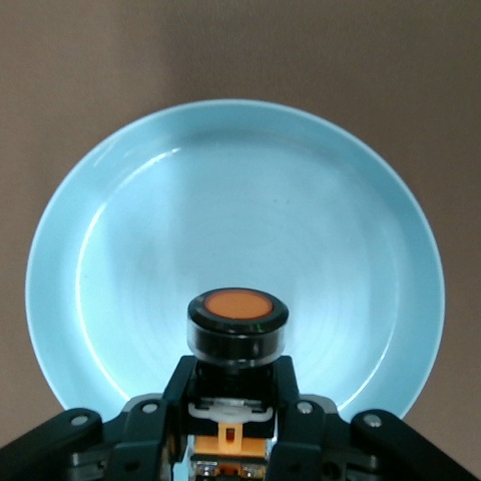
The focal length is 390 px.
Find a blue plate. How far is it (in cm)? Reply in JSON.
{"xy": [206, 195], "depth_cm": 17.6}
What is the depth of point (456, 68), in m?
0.168
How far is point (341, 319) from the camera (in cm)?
18.7
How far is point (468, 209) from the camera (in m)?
0.181
